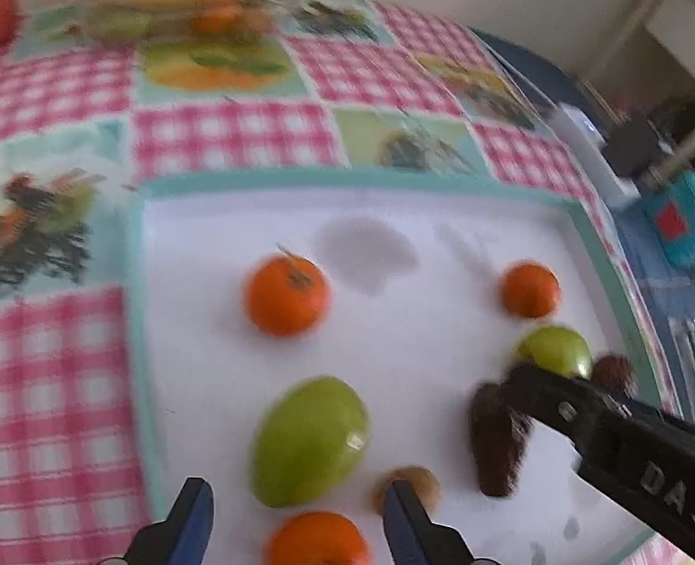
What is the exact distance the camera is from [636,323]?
9.55 inches

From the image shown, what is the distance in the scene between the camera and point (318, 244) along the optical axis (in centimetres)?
21.8

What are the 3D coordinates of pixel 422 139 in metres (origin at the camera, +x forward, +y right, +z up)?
(0.290, 0.054, 0.104)

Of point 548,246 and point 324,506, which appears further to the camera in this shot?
point 548,246

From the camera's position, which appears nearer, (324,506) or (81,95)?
(324,506)

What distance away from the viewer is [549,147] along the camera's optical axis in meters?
0.35

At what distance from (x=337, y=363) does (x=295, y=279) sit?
46 millimetres

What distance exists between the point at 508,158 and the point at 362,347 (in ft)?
0.72

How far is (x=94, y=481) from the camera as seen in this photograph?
0.436 ft

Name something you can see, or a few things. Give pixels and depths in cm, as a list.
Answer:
- desk (31, 374): 14.4 cm
- white tray (217, 305): 18.5 cm
- green fruit (310, 443): 13.5 cm
- orange (317, 560): 11.7 cm

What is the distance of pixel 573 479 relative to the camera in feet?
0.66

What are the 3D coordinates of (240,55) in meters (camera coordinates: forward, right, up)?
(0.290, -0.074, 0.181)

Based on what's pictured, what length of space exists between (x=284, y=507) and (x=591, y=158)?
1.358 ft

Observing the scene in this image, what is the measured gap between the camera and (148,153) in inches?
8.60

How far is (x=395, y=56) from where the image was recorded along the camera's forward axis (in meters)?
0.36

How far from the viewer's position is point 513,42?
0.52 m

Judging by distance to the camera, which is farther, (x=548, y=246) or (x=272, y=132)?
(x=548, y=246)
